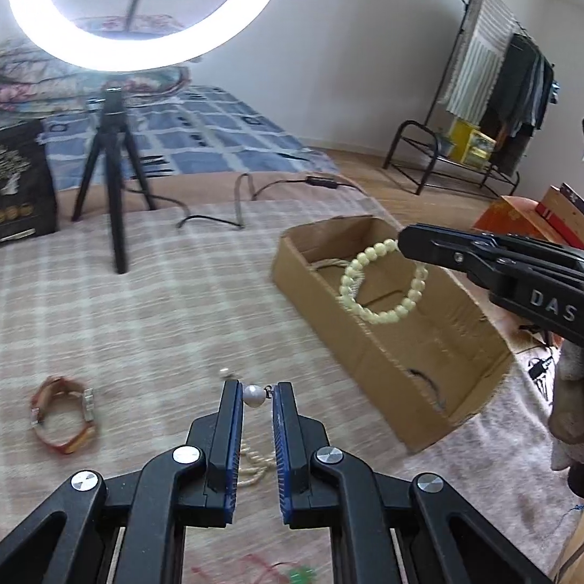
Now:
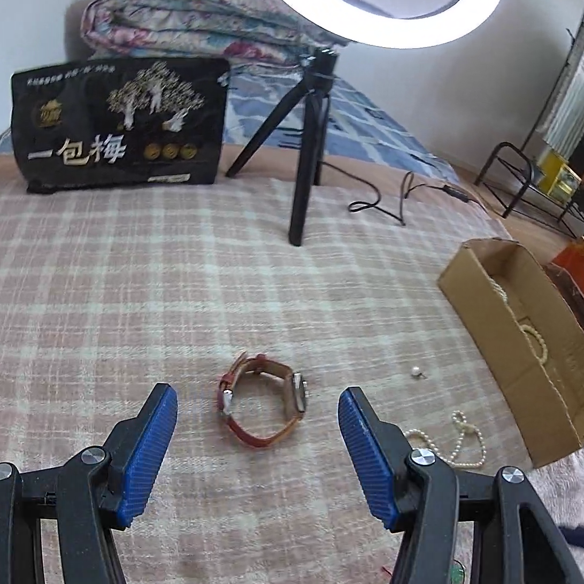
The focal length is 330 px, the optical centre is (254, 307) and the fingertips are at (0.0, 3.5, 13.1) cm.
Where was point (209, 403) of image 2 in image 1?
[30, 421]
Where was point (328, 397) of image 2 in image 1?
[127, 407]
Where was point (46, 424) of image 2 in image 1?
out of view
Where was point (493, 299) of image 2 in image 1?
[312, 282]
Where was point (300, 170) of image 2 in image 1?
[110, 205]
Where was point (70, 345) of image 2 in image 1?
out of view
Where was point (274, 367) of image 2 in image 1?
[73, 386]
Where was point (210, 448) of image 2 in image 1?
[31, 457]
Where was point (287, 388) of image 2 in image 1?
[81, 403]
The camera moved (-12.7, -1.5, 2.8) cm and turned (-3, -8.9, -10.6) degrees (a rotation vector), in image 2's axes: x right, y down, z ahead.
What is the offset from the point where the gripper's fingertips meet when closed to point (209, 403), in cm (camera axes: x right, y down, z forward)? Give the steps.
Same point in image 1: (30, 421)
Lens distortion: too large to triangulate
Depth ~ 20.9 cm
Right of the camera ~ -3.0 cm
Down from the camera ~ 6.4 cm
From the fingertips = (right, down, depth) - fingertips = (-3.0, 6.4, 20.9) - (0.0, 3.5, 13.1) = (-3.0, 2.9, 7.8) cm
Between the fingers? no
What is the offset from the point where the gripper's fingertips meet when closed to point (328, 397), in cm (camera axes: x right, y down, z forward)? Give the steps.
Same point in image 1: (127, 407)
Lens distortion: too large to triangulate
Depth ~ 22.8 cm
Right of the camera ~ 5.4 cm
Down from the camera ~ 6.5 cm
From the fingertips = (right, down, depth) - fingertips = (5.4, 6.5, 22.8) - (0.0, 3.5, 13.1) = (5.4, 3.0, 9.7) cm
Between the fingers? no
